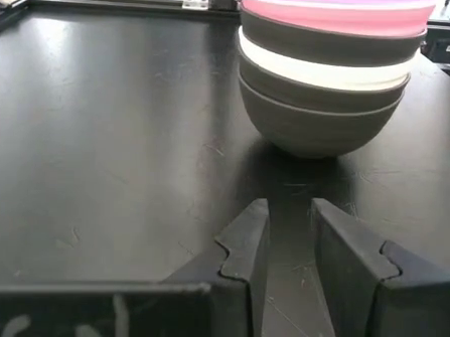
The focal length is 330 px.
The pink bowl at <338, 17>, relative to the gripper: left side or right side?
My answer: right.

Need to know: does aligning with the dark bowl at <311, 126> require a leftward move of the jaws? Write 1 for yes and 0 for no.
0

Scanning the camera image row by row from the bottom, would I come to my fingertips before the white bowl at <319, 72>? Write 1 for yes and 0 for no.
1.

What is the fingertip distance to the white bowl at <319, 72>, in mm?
roughly 140 mm

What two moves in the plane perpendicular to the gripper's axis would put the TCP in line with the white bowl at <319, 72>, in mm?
You'd move 29 mm to the right and 35 mm up.

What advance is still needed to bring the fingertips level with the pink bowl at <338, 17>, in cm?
12.3 cm or so.

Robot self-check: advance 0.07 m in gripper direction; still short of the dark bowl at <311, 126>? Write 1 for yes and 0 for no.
1

